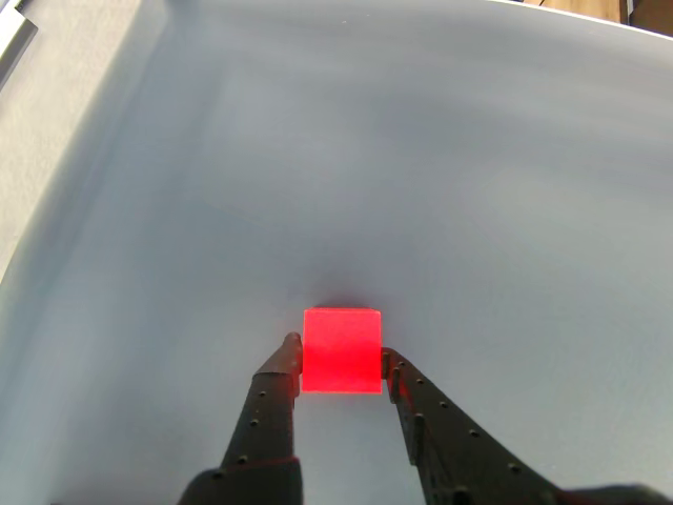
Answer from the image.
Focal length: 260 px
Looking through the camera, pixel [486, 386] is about 153 mm away.
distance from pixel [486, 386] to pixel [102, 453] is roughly 228 mm
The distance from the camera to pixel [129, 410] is 153 mm.
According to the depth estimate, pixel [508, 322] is 158 mm from the camera.
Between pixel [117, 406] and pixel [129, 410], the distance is 8 mm.
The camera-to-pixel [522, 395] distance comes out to 152 mm.
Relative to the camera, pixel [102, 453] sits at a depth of 148 mm.
